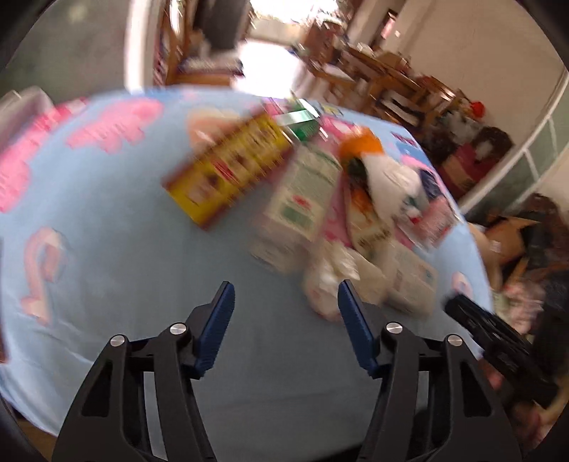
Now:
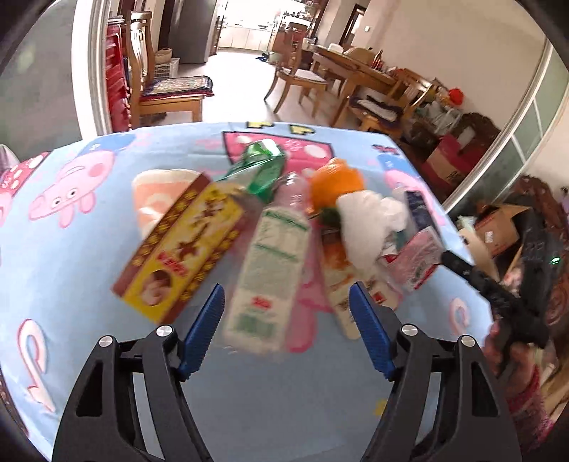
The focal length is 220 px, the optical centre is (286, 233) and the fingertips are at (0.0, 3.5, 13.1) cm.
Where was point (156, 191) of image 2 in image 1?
[209, 123]
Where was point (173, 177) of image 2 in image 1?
[226, 114]
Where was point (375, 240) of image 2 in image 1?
[394, 195]
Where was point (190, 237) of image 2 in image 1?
[244, 152]
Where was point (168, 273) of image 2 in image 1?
[219, 178]
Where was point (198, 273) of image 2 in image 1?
[246, 185]
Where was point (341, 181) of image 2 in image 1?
[367, 144]
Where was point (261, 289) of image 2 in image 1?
[303, 193]
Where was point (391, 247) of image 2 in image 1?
[405, 207]
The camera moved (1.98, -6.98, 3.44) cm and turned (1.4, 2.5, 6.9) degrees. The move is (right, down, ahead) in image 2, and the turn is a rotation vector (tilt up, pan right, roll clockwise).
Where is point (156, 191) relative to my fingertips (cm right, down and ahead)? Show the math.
Match in image 1: (209, 123)
Lens distortion: too large to triangulate
Depth by eye ~ 19.5 cm
Right of the camera ~ -13.4 cm
Down from the camera ~ -4.4 cm
Offset = (right, down, depth) - fingertips = (-13.4, -4.4, 19.5) - (0.0, 3.5, 13.1) = (-13.4, -7.9, 6.4) cm
Between the fingers? no
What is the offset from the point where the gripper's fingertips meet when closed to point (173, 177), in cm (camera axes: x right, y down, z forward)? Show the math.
Match in image 1: (226, 114)
Lens distortion: too large to triangulate
Depth by eye ~ 20.9 cm
Right of the camera ~ -12.1 cm
Down from the camera ~ -6.1 cm
Offset = (right, down, depth) - fingertips = (-12.1, -6.1, 20.9) - (0.0, 3.5, 13.1) = (-12.1, -9.6, 7.8) cm
Between the fingers? no
